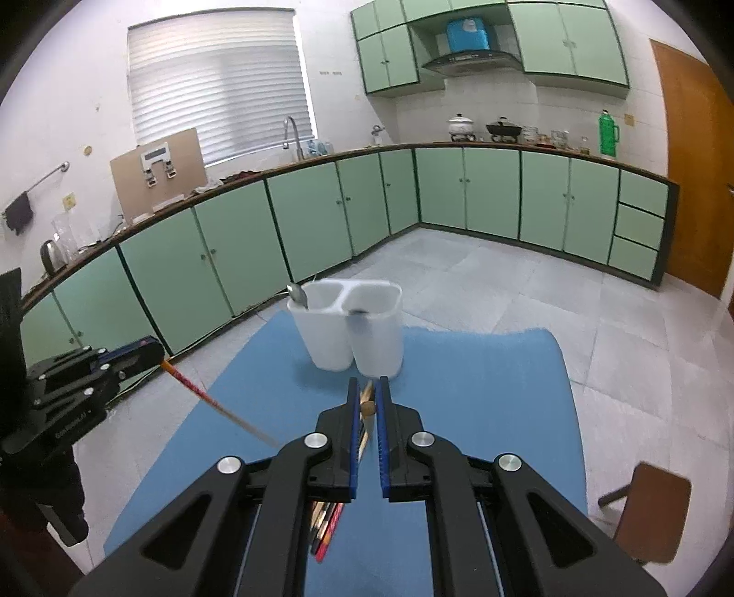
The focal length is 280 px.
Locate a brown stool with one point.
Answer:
(652, 510)

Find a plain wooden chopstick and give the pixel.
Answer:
[367, 408]

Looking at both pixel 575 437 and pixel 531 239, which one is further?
pixel 531 239

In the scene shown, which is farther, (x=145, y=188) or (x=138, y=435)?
(x=145, y=188)

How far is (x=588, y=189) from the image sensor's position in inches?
49.78

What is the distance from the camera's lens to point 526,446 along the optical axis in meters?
0.270

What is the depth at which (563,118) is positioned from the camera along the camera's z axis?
4.671ft

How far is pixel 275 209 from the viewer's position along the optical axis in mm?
1467

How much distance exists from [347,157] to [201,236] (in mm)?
1053

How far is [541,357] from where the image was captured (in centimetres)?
38.1

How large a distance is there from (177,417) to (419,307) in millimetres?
1289

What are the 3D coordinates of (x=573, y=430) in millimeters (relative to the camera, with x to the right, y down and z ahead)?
(264, 150, 265)

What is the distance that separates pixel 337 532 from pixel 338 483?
0.818 feet

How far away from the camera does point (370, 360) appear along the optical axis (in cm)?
38.1

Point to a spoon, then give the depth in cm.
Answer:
(298, 294), 39.3 cm

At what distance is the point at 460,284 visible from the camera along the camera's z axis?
1.555 metres

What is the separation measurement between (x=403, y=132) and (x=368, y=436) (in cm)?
310.0

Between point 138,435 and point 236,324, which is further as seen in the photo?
point 236,324

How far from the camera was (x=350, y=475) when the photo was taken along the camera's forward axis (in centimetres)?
6.4

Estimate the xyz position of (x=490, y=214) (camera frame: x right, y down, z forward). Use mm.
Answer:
(948, -754, 1936)
